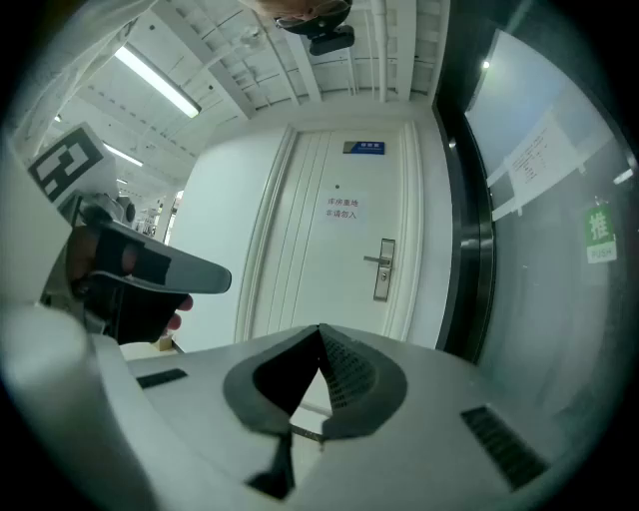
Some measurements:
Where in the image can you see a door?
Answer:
x=319, y=250
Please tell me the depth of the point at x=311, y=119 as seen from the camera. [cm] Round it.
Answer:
106 cm from the camera.
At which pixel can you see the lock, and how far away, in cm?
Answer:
x=382, y=269, 77 cm
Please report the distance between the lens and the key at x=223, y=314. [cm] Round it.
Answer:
No key in view, so I can't say.
